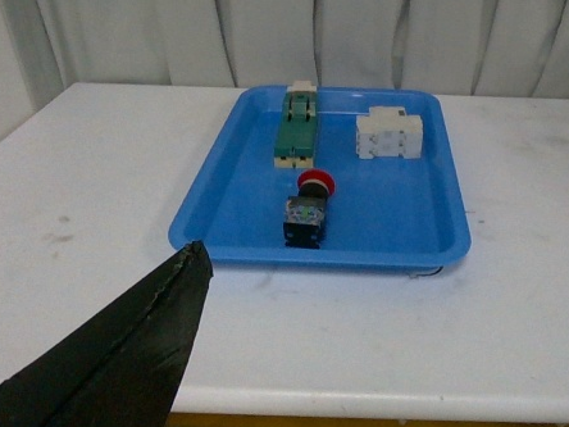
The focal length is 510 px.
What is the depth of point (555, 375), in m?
0.367
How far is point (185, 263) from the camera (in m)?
0.089
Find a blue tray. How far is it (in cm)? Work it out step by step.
Pixel: (376, 222)
Opposite edges: (200, 170), (458, 185)
Span in the image = sqrt((458 - 200)^2 + (185 - 170)^2) = 258 px
Real span ≈ 26.1 cm
Distance from the camera = focal length * real span / span in the image = 510 * 26.1 / 258 = 51.6 cm
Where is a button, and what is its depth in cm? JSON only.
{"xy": [306, 209], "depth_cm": 46.9}
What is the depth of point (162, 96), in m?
0.736
